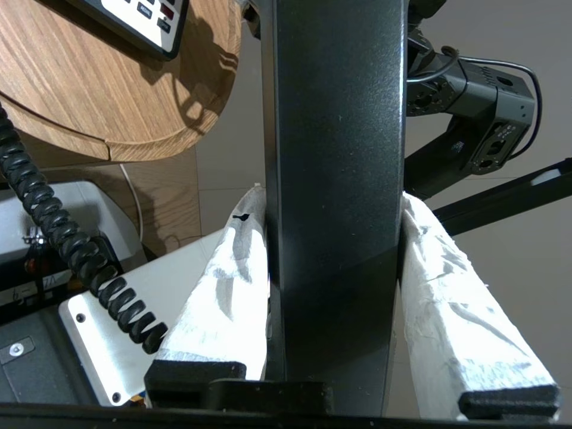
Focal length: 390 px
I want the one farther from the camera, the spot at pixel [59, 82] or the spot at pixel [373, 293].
the spot at pixel [59, 82]
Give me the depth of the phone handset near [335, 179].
4.7 inches
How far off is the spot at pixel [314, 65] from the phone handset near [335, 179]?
1.3 inches
